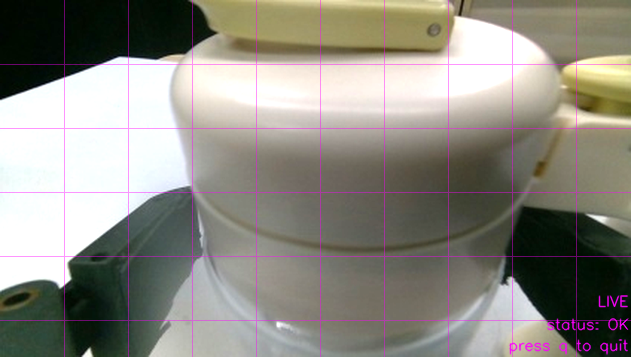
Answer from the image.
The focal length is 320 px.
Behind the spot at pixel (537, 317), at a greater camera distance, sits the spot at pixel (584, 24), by 94.3 centimeters.
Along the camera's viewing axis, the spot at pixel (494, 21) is 116.4 centimeters out.
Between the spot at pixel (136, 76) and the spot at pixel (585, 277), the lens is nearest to the spot at pixel (585, 277).
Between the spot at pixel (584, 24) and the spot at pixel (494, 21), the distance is 27.0 centimeters.
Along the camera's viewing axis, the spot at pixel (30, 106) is 33.5 centimeters out.
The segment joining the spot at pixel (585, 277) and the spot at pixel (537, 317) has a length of 8.9 centimeters.
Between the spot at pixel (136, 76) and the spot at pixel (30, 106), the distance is 11.3 centimeters.
